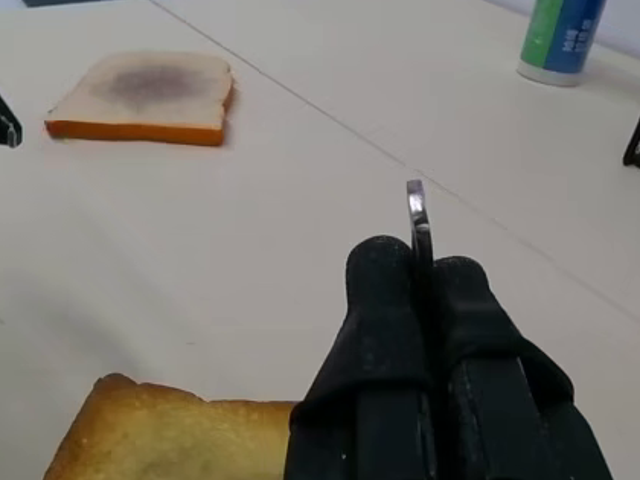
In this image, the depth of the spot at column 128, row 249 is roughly 300 mm.
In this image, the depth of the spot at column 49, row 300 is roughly 268 mm.
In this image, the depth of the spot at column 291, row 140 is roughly 405 mm.
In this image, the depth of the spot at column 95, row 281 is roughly 280 mm.
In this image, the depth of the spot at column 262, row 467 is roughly 189 mm.
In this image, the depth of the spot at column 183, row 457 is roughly 190 mm.
